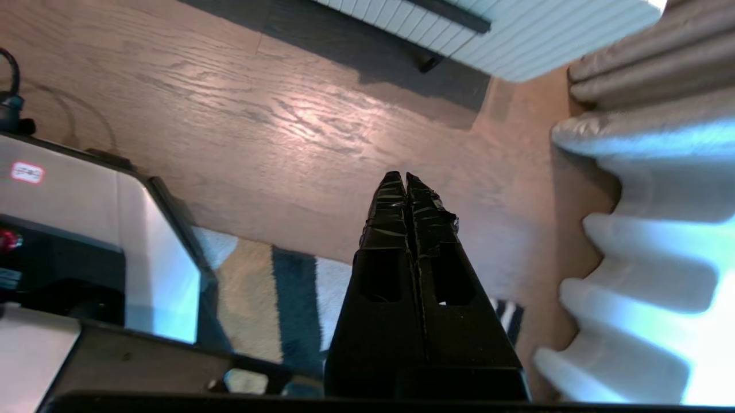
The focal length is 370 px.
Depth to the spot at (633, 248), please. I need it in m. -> approximately 0.767 metres
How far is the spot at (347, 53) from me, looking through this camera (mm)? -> approximately 749 millimetres
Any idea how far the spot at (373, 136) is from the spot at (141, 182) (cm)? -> approximately 43.8 centimetres
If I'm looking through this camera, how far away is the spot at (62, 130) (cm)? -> approximately 66.5 centimetres
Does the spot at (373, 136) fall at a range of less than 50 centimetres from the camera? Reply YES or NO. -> NO
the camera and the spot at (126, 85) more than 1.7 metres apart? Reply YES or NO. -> NO
